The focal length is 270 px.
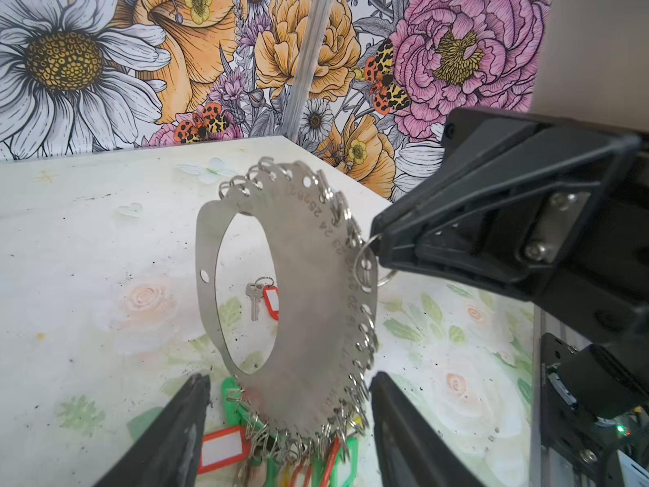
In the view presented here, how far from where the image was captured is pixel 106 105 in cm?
44.0

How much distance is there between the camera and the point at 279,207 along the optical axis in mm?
123

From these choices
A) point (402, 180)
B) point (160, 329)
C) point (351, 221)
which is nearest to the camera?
point (351, 221)

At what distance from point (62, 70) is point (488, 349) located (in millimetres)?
745

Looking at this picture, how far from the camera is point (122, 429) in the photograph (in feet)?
0.64

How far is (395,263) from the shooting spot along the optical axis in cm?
10.4

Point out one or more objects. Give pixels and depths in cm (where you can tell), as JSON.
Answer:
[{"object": "keyring", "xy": [311, 303]}, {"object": "keys", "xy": [254, 291], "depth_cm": 33.7}]

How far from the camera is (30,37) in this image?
0.33 meters

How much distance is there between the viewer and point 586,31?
0.370 ft

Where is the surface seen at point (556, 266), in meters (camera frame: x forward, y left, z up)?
(0.123, -0.092, -0.008)

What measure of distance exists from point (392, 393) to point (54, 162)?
1.835 feet

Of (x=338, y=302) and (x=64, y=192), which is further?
(x=64, y=192)

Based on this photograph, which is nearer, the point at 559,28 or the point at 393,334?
the point at 559,28

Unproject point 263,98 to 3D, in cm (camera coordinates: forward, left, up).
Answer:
(73.3, 17.3, 37.9)

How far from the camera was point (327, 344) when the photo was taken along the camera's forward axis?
0.13 metres

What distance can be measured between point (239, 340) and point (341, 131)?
0.67 meters

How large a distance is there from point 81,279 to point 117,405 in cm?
14.2

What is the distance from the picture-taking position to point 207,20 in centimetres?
50.8
